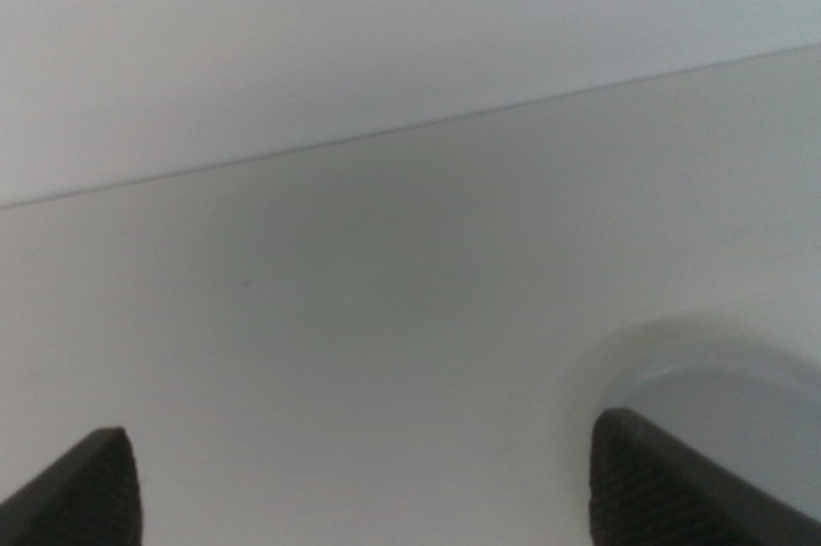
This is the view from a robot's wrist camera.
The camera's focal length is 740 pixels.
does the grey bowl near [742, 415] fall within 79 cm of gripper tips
Yes.
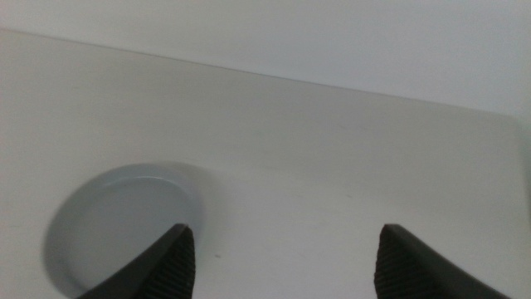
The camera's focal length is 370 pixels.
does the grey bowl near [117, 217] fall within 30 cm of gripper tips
No.
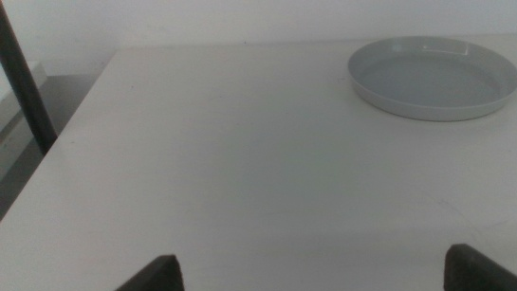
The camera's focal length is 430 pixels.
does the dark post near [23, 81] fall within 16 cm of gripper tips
No.
